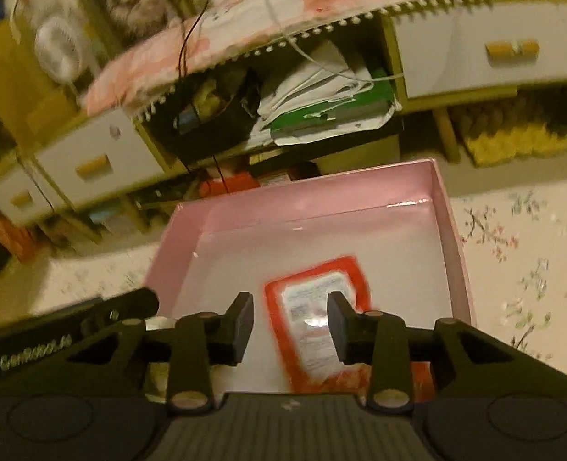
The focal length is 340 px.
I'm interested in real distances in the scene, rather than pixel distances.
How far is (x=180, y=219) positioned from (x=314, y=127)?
1.167 ft

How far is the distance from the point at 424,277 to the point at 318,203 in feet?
0.389

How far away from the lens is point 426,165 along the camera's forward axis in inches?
10.15

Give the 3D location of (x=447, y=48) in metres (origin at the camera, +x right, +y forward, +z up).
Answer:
(0.294, 0.497, 0.324)

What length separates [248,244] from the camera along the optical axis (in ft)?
1.088

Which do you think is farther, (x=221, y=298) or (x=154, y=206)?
(x=154, y=206)

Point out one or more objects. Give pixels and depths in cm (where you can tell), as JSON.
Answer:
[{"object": "pink box", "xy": [449, 227], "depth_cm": 21.5}, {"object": "red snack packet", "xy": [315, 277]}]

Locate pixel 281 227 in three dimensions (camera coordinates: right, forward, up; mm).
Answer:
(-2, 328, 3)

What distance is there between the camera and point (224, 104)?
0.647 metres

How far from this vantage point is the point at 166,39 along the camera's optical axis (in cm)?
61.3

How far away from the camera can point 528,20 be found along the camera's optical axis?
0.412 meters

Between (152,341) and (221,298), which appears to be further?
(221,298)

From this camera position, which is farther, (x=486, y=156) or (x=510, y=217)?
(x=486, y=156)

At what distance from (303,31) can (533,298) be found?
52.3cm

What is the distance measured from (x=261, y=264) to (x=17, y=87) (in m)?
0.907

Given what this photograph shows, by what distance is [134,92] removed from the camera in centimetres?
60.5

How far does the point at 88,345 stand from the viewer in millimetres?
74

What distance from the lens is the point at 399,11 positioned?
0.461 m
